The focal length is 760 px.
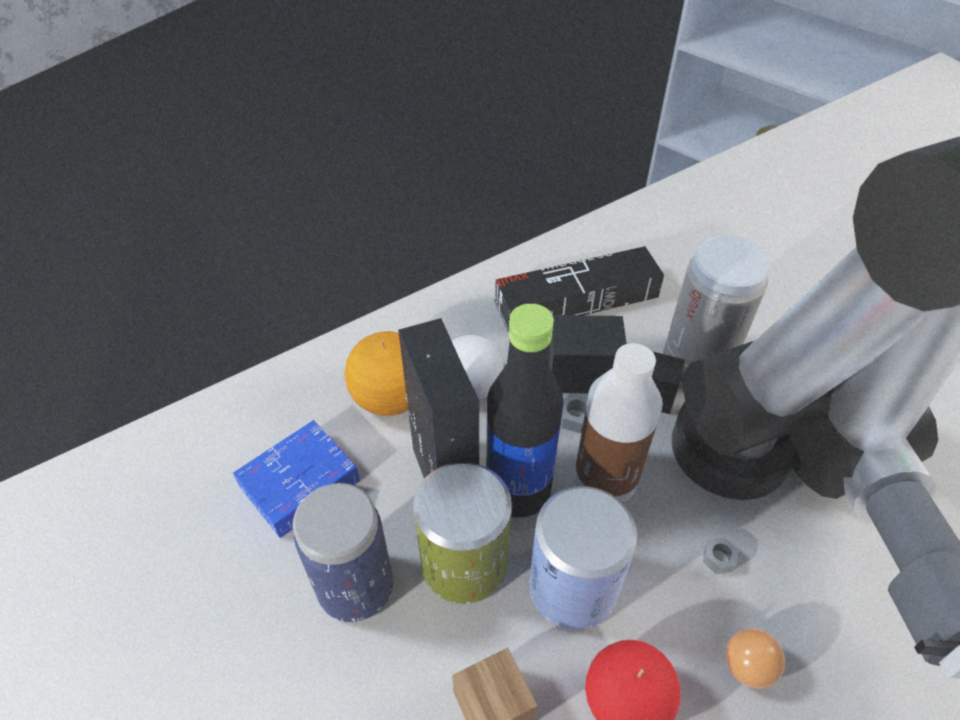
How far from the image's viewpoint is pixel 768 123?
5.869 ft

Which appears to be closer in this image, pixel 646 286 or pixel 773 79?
pixel 646 286

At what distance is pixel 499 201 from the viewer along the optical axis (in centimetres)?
233.1

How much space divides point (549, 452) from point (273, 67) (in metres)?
2.615

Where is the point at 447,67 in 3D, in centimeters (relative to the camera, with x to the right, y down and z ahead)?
(-12.0, -107.8, 281.7)

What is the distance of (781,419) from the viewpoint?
0.623m

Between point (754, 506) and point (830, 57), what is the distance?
1.215m

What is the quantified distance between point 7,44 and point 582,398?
111.49 inches

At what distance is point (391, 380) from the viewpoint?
0.703m

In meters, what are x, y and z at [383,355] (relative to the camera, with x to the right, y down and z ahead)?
(-0.089, -0.004, 0.707)

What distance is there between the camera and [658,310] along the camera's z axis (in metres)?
0.847

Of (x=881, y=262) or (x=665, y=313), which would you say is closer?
(x=881, y=262)

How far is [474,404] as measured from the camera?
1.820 feet

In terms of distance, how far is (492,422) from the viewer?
0.596 m

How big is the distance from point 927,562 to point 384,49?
9.135 ft

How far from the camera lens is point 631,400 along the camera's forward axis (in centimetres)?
59.0

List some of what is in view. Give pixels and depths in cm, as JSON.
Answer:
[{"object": "can", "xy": [463, 531], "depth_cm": 55.8}, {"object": "jar", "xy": [717, 298], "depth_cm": 68.0}]
